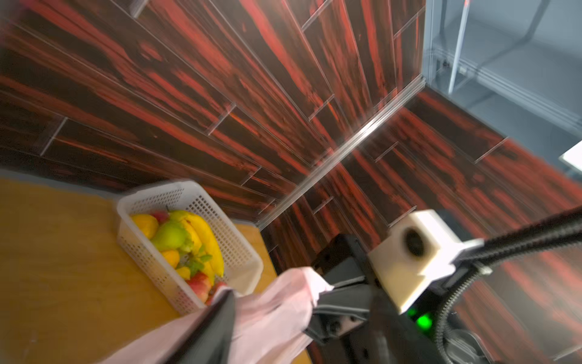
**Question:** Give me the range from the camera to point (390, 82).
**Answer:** About 29.7 in from the camera.

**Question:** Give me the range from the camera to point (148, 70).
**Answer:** About 15.5 in from the camera.

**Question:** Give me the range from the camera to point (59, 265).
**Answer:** About 14.5 in from the camera.

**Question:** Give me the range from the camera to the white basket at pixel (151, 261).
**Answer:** About 17.3 in from the camera.

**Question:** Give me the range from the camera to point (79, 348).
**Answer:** About 12.9 in from the camera.

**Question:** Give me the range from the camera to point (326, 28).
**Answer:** About 19.4 in from the camera.

